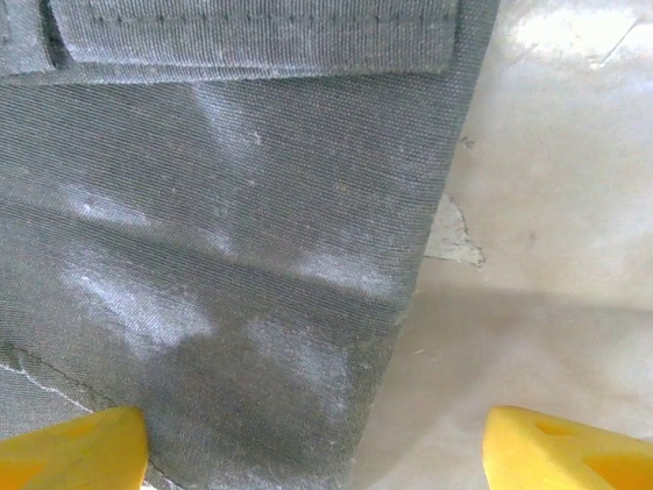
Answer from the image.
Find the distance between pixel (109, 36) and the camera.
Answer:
approximately 6.7 cm
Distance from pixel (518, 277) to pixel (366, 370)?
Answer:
approximately 3.3 cm
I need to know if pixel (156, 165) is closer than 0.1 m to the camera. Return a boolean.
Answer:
true
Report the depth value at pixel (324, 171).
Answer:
approximately 7.5 cm
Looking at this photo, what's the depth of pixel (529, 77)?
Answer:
approximately 7.0 cm
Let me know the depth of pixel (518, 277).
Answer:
approximately 8.4 cm
